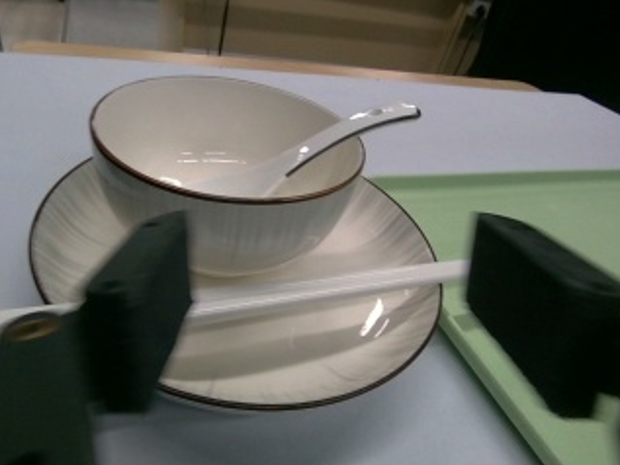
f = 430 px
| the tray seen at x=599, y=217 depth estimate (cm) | 36 |
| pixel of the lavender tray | no lavender tray in view |
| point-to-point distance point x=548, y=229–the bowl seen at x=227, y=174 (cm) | 25 |
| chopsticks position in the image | x=333, y=290 |
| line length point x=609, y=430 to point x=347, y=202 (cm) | 16 |
